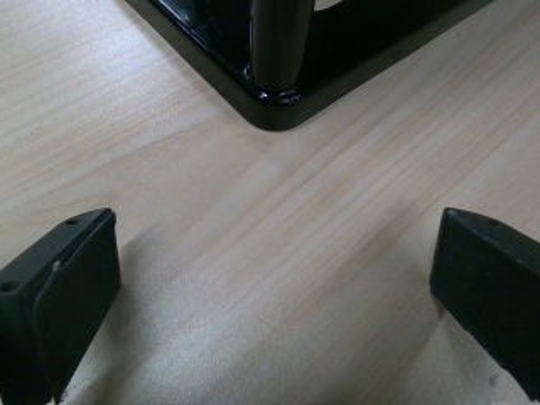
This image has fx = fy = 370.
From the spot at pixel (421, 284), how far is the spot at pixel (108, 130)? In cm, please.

10.8 centimeters

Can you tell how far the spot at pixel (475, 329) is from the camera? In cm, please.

8.0 centimeters

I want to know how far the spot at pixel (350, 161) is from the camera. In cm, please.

12.2 centimeters

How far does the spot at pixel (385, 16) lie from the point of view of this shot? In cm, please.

13.7 centimeters

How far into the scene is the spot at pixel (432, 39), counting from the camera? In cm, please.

15.2 centimeters

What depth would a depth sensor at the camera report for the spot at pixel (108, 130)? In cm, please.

12.0 centimeters

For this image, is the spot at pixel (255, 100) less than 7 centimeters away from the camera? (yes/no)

No

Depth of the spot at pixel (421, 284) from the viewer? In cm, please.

10.5 centimeters

